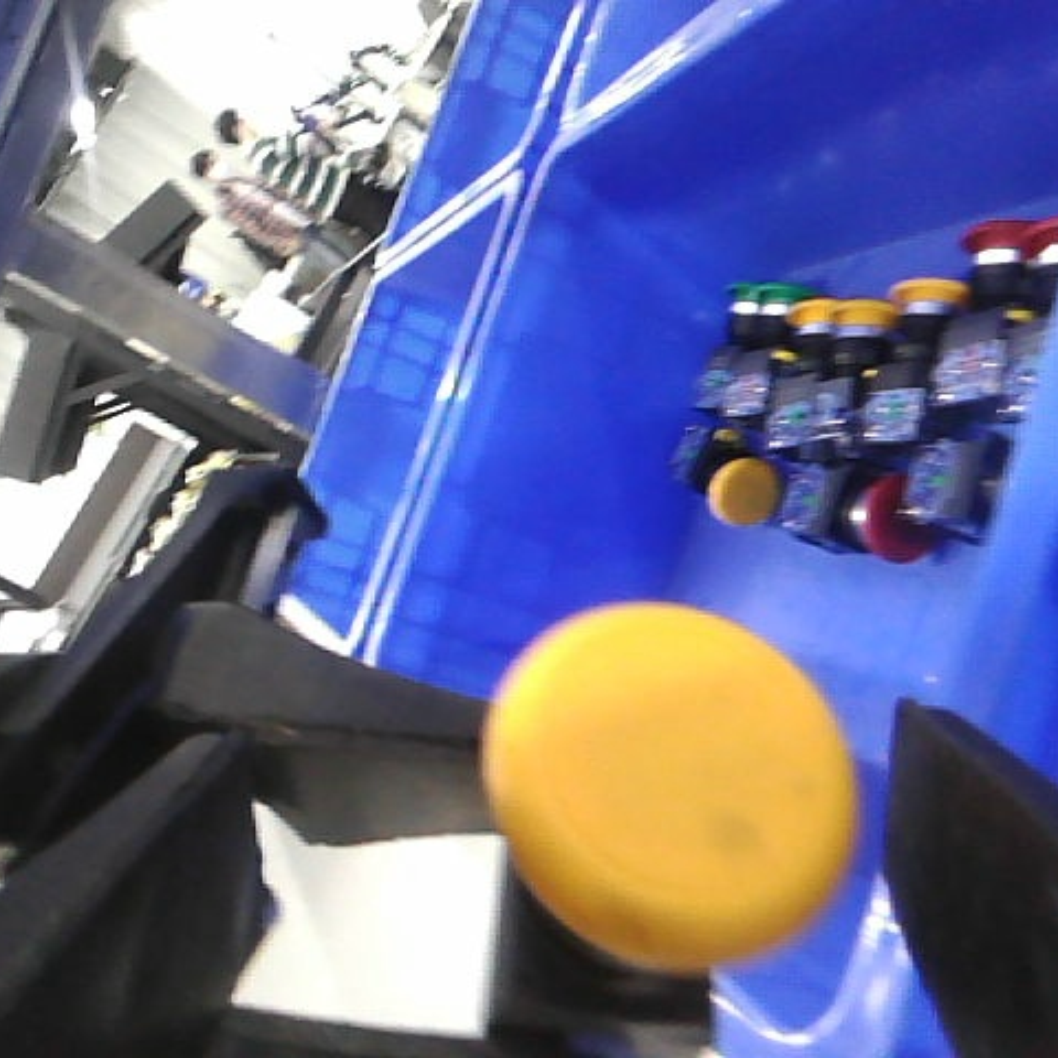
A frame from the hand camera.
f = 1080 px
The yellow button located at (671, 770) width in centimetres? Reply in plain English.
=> My estimate is 3.8 cm.
